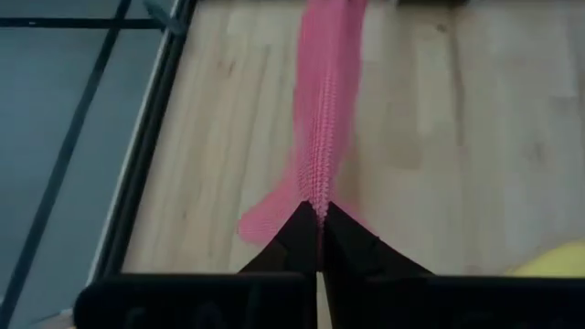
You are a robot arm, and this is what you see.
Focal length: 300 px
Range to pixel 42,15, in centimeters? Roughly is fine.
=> 188
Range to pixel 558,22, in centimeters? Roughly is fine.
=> 39
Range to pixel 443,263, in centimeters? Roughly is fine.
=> 31
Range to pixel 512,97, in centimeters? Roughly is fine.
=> 36
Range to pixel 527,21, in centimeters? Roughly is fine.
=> 40
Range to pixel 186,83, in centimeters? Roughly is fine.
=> 43
